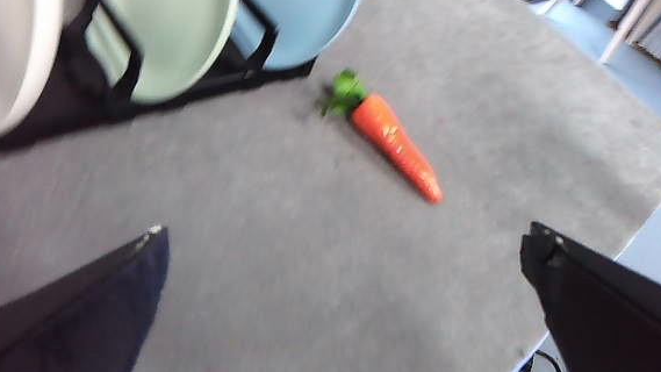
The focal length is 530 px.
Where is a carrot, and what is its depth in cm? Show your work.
Pixel: (372, 116)
Endpoints: (333, 88), (432, 170)
Apparent size = sqrt((432 - 333)^2 + (170 - 88)^2) = 129 px
Actual size: about 14.3 cm
Distance from the camera = focal length * actual size / apparent size = 530 * 14.3 / 129 = 58.8 cm
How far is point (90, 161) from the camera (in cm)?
46.3
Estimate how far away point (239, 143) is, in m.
0.528
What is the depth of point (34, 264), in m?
0.388
